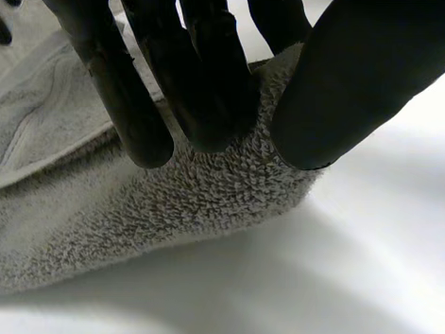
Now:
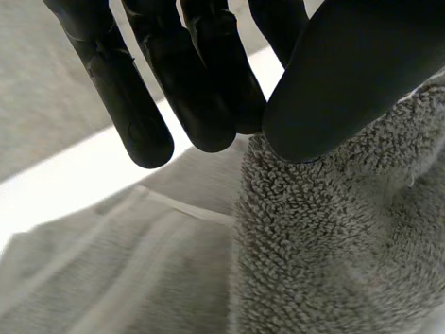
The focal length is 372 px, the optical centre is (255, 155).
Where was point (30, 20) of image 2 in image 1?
out of view
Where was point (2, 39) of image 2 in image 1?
out of view
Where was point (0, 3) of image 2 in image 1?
out of view
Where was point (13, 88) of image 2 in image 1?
out of view
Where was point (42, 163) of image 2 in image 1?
out of view
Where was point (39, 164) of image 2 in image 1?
out of view
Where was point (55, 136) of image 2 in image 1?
out of view
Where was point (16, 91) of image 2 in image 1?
out of view
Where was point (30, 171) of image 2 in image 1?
out of view
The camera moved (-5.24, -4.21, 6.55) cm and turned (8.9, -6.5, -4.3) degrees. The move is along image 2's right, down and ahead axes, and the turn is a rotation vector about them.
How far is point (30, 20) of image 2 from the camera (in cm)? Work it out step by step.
Same point in image 1: out of view, so can't triangulate
Depth: about 61.2 cm
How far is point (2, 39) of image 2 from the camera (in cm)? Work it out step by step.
Same point in image 1: out of view, so can't triangulate
Depth: about 59.4 cm
